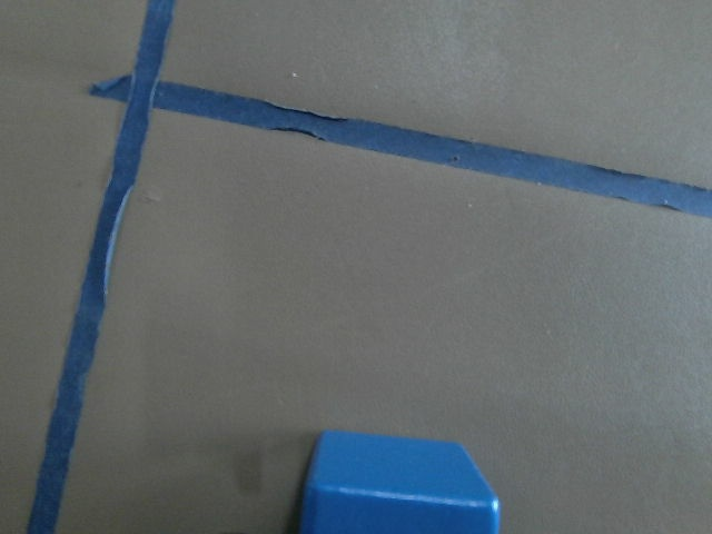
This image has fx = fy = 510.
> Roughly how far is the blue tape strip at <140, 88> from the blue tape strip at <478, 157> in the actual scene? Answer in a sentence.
The real-world distance between the blue tape strip at <140, 88> and the blue tape strip at <478, 157> is approximately 12.1cm.
